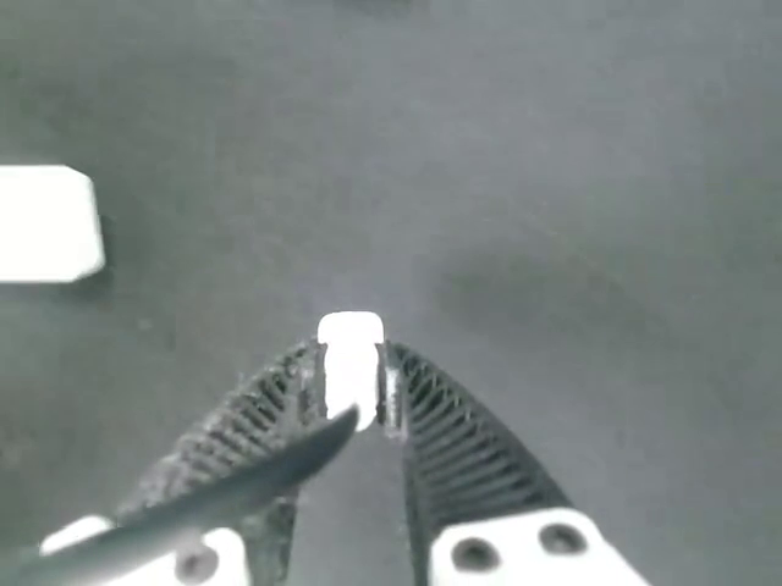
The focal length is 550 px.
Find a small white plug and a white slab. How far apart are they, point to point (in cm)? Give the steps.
Small white plug: at (350, 340), depth ~ 12.6 cm
White slab: at (43, 225), depth ~ 16.8 cm
Difference across the image ~ 10.0 cm
Depth difference = 16.8 - 12.6 = 4.2 cm
Total distance = sqrt(difference across the image**2 + depth difference**2) = sqrt(10.0**2 + 4.2**2) = 10.8 cm
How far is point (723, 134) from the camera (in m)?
0.168
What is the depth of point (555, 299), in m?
0.180
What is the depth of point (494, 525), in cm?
7.7
